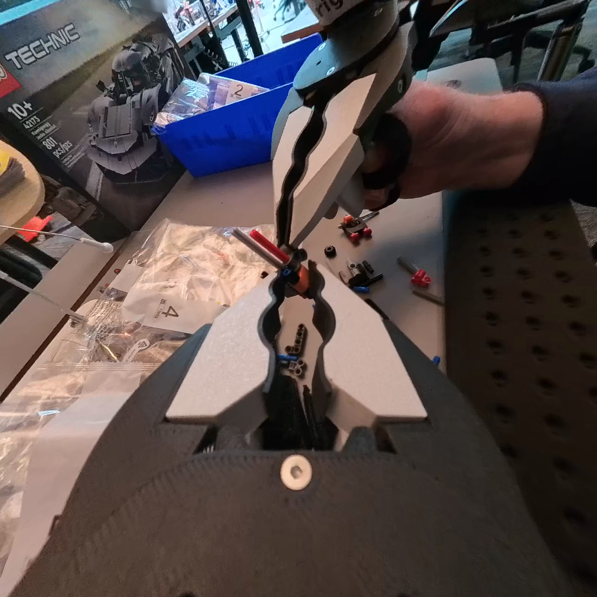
Q: Is it the case that pixel (102, 417) is closer to the camera than pixel (329, 116)? Answer yes or no.
A: No
Q: what's the gap in depth from pixel (3, 70) to pixel (585, 214)
I need it in inches.
A: I'd say 26.7 inches.
Q: Does pixel (123, 573) sit beyond the 3 inches mark from the camera? Answer yes or no.
A: No
Q: Which is at less depth: pixel (297, 462) or pixel (487, 134)?
A: The nearer one is pixel (297, 462).
Q: Let me check the distance from pixel (102, 417) to pixel (487, 134). I need it in inches.
A: My estimate is 13.4 inches.
Q: What's the distance between pixel (585, 214) and pixel (297, 462)? I need it in inches.
A: It comes to 59.5 inches.
Q: Give an estimate of the distance between pixel (3, 70) and pixel (123, 573). I need it in inches.
A: ~21.1 inches
